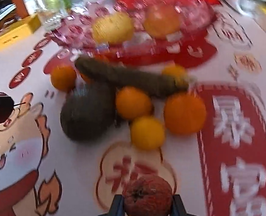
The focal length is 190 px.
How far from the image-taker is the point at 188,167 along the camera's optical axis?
0.171 metres

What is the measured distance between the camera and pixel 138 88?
210 mm

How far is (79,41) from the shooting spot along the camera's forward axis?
30.0 cm

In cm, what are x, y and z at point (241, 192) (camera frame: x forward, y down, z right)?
(14.4, 7.7, 10.6)

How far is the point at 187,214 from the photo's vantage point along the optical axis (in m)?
0.083

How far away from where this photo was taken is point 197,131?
17.9cm

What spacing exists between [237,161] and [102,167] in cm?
14.5

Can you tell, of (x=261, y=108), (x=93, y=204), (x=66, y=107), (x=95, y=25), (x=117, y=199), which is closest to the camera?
(x=117, y=199)

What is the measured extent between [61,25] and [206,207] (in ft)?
1.146

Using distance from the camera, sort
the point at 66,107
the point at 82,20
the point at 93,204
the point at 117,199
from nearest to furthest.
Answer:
the point at 117,199 → the point at 93,204 → the point at 66,107 → the point at 82,20

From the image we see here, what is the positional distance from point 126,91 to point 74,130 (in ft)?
0.223

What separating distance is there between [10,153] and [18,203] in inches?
3.12

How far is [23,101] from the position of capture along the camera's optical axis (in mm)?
284

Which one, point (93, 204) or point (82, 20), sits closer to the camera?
point (93, 204)

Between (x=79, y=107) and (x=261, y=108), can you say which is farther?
(x=261, y=108)

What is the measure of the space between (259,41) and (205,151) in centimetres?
31.1

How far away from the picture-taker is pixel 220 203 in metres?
0.141

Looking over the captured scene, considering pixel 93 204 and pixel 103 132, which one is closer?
pixel 93 204

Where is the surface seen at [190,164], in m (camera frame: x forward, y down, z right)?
(0.172, 0.056, 0.058)

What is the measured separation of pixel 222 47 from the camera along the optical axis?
29.9 centimetres

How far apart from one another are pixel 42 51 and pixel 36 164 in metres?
0.299

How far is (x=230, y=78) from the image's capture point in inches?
9.63

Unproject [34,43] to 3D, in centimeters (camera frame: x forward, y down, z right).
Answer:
(44.7, -19.7, -27.4)
